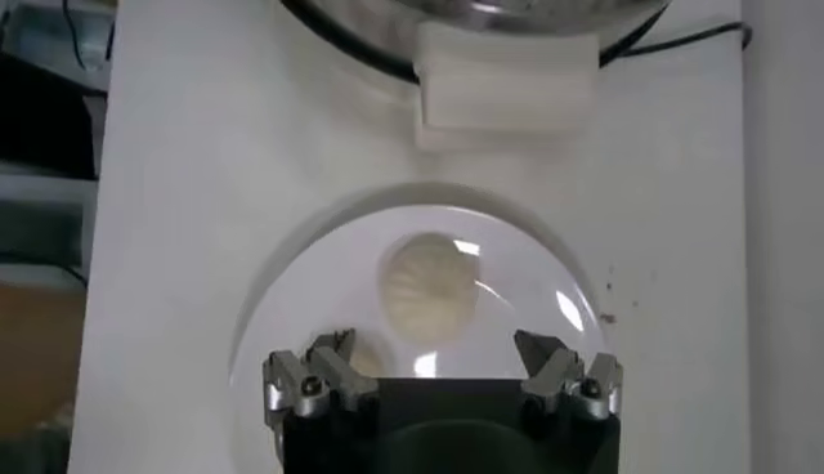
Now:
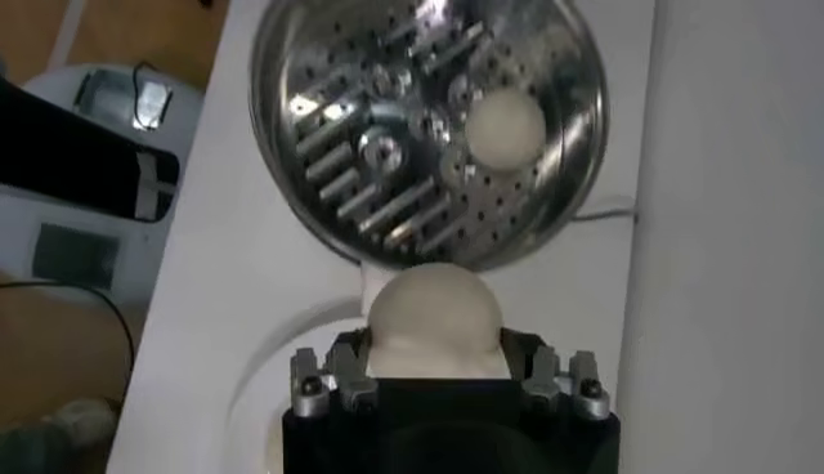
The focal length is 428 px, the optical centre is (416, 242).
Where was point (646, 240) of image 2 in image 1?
[770, 62]
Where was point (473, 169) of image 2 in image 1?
out of view
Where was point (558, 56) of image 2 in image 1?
out of view
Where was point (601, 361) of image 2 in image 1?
[725, 234]
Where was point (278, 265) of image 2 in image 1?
[272, 152]
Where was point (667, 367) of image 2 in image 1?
out of view
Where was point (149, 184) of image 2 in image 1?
hidden
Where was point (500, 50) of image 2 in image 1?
out of view
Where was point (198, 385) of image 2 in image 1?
[185, 331]
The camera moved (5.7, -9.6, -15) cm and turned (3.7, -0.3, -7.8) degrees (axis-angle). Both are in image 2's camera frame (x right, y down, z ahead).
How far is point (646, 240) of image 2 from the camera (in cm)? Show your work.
In image 1: (770, 62)
Lens distortion: small
With the camera's turn undone = (770, 62) rotated by (-3.7, 0.3, 7.8) degrees = (785, 141)
Parallax in x = 785 - 646 = 139 px
Pixels from centre = 785 - 416 = 369 px
Depth = (focal length * move right - pixels from centre * move ahead) / parallax = (428 * 5.7 - 369 * (-15)) / 139 = (2439.6 - (-5535)) / 139 = 7974.6 / 139 = 57.4 cm
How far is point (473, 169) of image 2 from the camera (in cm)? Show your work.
In image 1: out of view, so can't triangulate
Depth: about 41.2 cm
